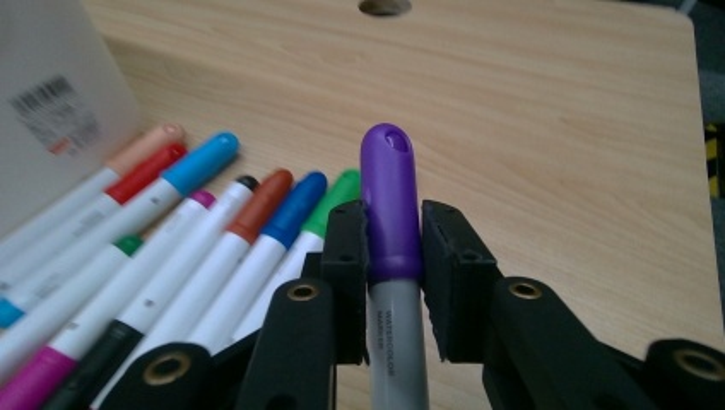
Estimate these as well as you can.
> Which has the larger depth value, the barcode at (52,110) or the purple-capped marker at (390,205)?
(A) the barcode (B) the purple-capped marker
A
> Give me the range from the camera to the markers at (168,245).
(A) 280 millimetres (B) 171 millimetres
B
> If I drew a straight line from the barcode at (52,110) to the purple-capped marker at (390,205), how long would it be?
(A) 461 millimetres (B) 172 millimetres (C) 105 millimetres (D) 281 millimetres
B
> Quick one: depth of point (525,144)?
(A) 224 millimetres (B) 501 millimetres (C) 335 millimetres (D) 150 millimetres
A
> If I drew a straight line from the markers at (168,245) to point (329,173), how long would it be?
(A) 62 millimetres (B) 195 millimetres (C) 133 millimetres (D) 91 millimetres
D
